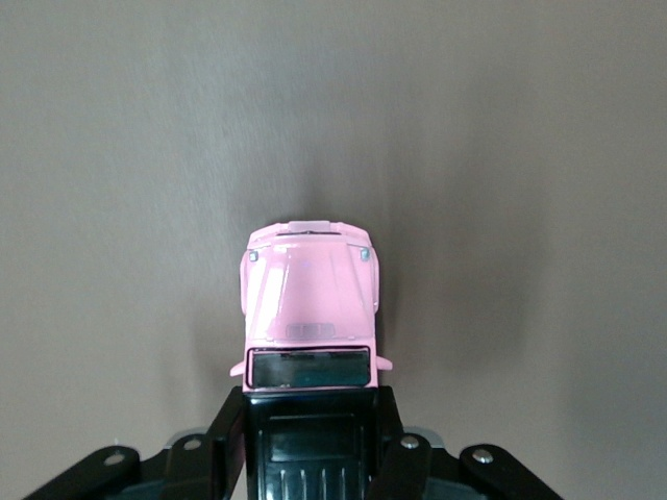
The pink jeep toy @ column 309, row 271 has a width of 0.046 metres.
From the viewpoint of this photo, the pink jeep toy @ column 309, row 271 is 0.133 metres away.
